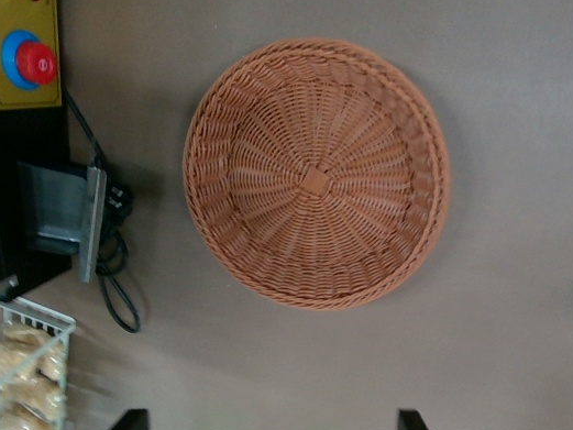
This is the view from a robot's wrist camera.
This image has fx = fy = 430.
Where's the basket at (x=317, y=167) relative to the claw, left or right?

right

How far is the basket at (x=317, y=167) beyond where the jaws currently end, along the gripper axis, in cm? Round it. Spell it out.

thirty-five centimetres

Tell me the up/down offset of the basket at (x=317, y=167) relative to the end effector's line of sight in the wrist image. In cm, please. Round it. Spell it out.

up eleven centimetres

